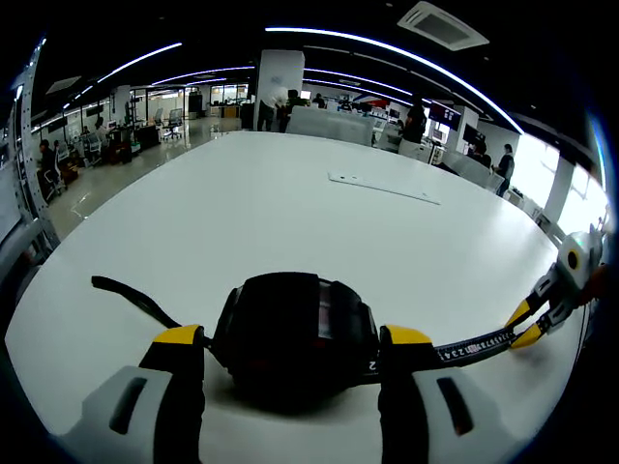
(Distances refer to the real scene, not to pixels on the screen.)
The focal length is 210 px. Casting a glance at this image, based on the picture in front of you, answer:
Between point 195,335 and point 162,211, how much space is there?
0.861ft

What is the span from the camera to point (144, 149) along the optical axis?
3.330 m

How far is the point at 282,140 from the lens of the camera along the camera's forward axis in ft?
2.501

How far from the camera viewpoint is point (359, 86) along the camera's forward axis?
476.8cm

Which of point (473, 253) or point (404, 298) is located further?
point (473, 253)

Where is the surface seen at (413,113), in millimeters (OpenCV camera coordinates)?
(1455, -1537, 2004)

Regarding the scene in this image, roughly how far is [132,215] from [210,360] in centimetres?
27.4

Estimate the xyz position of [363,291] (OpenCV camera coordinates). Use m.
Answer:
(0.062, 0.060, 0.192)

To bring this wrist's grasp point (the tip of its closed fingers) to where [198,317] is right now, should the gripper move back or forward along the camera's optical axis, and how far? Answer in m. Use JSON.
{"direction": "forward", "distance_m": 0.030}

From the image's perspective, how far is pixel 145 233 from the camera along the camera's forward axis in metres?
0.218

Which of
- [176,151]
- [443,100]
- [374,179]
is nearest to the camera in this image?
[374,179]

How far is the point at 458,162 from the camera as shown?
4.308ft

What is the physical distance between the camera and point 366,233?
0.278m

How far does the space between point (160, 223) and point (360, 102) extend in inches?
253.67

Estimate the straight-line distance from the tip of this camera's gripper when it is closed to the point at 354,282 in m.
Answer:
0.100

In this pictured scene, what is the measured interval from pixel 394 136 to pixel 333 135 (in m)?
2.081

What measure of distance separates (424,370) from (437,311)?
160mm

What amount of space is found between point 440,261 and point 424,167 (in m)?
0.745

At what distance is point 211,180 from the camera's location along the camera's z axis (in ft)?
1.214

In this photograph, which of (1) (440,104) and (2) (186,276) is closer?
(2) (186,276)

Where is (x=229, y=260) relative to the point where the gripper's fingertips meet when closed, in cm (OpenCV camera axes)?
(-8.0, -2.8, 9.1)

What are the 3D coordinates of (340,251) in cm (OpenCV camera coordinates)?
(4.7, 2.4, 23.9)

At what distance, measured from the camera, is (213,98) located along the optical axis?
4831 mm

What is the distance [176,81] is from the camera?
4046mm

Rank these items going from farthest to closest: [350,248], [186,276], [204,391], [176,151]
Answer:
[176,151] > [350,248] > [186,276] > [204,391]

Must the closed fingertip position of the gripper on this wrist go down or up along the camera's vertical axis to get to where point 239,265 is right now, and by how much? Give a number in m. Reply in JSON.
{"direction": "up", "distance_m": 0.024}

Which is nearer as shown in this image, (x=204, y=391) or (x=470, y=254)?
(x=204, y=391)
